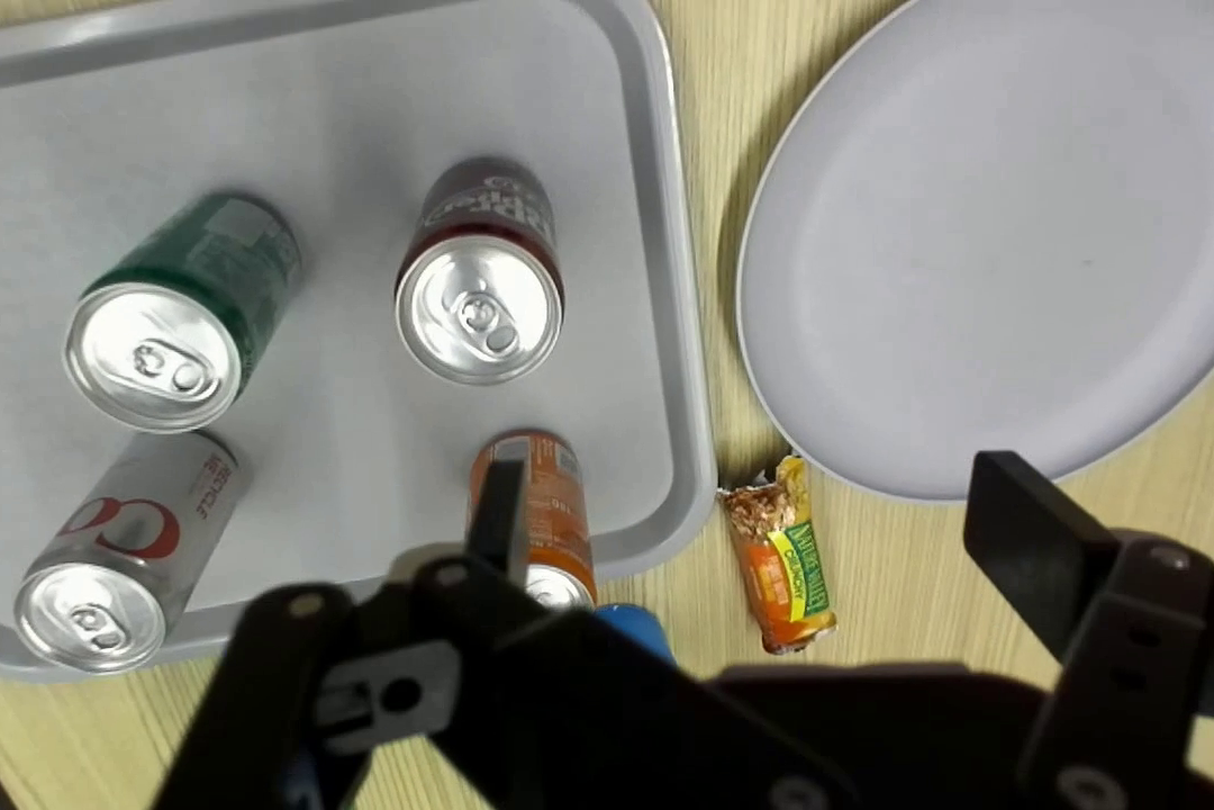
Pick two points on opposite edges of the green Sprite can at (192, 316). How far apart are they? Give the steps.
Actual span ≈ 5.6 cm
Edges: (128, 253), (250, 374)
Span in the image = √((250 − 128)² + (374 − 253)²) = 172 px
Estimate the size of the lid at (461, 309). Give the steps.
Actual span ≈ 5.4 cm
Edges: (396, 309), (562, 309)
Span in the image = 562 − 396 = 166 px
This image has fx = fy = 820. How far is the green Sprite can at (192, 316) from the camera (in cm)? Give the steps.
Depth = focal length × actual span ÷ span in the image = 820 × 5.6 ÷ 172 = 26.7 cm
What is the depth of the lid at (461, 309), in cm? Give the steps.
Depth = focal length × actual span ÷ span in the image = 820 × 5.4 ÷ 166 = 26.7 cm
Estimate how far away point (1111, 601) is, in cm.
9.5
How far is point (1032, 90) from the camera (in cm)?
35.6
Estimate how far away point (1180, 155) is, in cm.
37.5
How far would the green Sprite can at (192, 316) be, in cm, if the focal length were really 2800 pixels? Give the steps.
Depth = focal length × actual span ÷ span in the image = 2800 × 5.6 ÷ 172 = 91.2 cm
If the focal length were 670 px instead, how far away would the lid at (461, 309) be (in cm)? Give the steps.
Depth = focal length × actual span ÷ span in the image = 670 × 5.4 ÷ 166 = 21.8 cm
